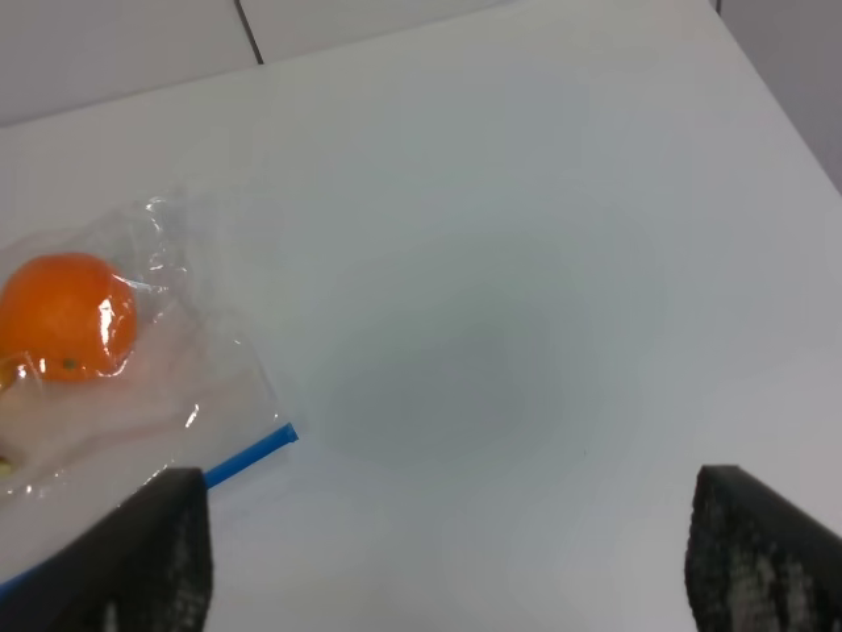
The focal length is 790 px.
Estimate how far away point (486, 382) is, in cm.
43.5
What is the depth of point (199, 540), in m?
0.120
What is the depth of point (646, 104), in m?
0.545
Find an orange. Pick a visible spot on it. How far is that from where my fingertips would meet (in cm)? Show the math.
Where the fingertips would meet: pixel (449, 524), depth ≈ 12.0 cm
Orange: pixel (69, 315), depth ≈ 46.7 cm
Ahead = object depth - fingertip depth = 46.7 - 12.0 = 34.7 cm
Right of the fingertips ≈ -20.9 cm
Down from the fingertips ≈ -3.4 cm
Distance = √(ahead² + right² + down²) = √(34.7² + (-20.9)² + (-3.4)²) = 40.7 cm
